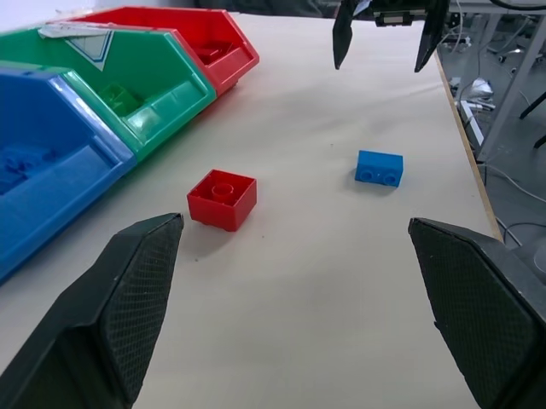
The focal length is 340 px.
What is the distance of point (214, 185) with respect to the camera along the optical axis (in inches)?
8.34

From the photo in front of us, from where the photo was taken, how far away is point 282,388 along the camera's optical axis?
0.128 m

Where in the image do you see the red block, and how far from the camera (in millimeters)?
(222, 198), 196 millimeters

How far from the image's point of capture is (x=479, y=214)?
0.692 feet

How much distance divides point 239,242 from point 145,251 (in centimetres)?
12.1

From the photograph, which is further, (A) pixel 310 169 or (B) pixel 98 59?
(B) pixel 98 59

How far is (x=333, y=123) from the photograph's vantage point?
311 millimetres

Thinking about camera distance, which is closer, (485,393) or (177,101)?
(485,393)

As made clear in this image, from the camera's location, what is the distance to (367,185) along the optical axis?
237 millimetres

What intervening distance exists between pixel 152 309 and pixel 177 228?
0.028 m

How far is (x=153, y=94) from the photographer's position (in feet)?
0.992

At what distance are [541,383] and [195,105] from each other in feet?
0.875

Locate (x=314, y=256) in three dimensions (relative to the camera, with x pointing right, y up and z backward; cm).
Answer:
(2.3, -2.8, -18.4)

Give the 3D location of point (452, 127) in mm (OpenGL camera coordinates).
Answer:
(164, 72, -303)

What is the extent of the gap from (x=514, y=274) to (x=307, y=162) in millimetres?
202

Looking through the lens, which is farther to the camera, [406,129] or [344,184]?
[406,129]

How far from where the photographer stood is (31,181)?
165 millimetres

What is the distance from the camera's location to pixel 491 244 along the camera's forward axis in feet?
0.241
